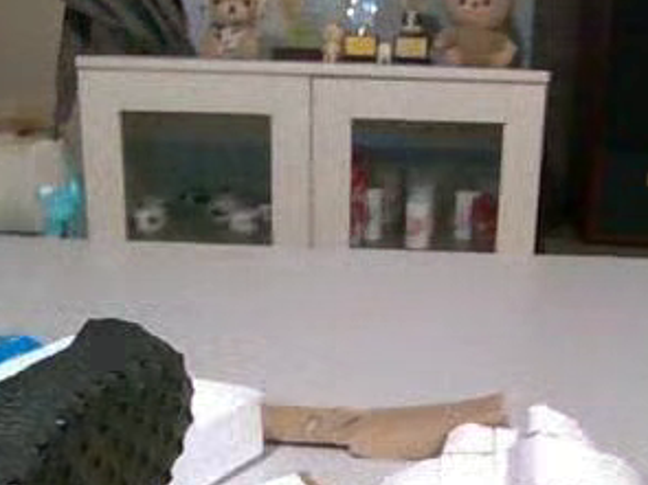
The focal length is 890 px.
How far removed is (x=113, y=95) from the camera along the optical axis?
1.400 metres

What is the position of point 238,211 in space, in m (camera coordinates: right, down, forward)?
(-0.137, -0.046, 1.432)

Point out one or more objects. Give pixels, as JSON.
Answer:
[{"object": "white glass-door cabinet", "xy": [308, 170]}]

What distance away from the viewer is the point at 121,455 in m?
0.086

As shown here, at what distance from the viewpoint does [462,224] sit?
1412 millimetres

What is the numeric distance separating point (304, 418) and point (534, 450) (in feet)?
0.467

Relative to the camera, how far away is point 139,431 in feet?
0.298

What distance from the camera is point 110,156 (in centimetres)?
141.9

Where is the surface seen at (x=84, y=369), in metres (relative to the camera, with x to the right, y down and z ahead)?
(-0.023, 0.012, 0.087)

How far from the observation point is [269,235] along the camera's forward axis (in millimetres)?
1440

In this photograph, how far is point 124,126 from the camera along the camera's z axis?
1415 mm

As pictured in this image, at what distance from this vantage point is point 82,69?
1.399 m
